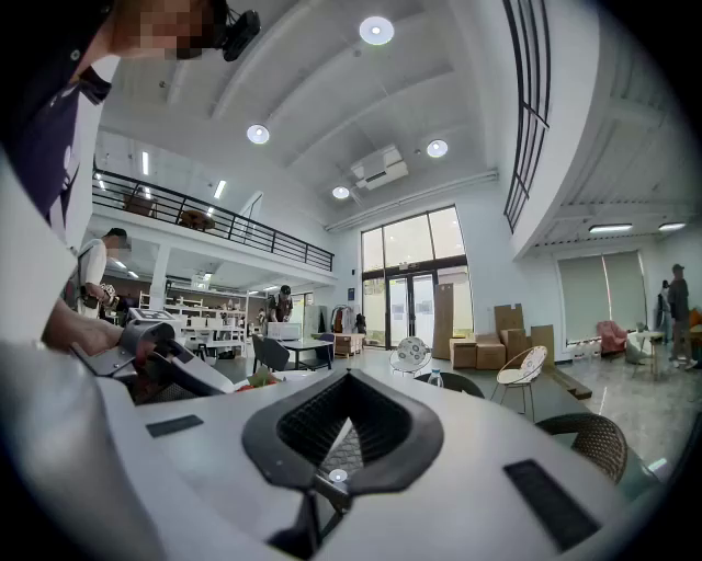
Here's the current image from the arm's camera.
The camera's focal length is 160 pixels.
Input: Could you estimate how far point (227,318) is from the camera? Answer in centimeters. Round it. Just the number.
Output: 341
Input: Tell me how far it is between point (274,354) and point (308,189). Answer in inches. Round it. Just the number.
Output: 226
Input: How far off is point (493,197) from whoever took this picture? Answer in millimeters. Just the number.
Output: 3327
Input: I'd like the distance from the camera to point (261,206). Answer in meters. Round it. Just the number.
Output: 4.20
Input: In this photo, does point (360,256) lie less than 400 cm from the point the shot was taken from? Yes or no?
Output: no
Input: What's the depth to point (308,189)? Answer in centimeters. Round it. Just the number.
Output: 540
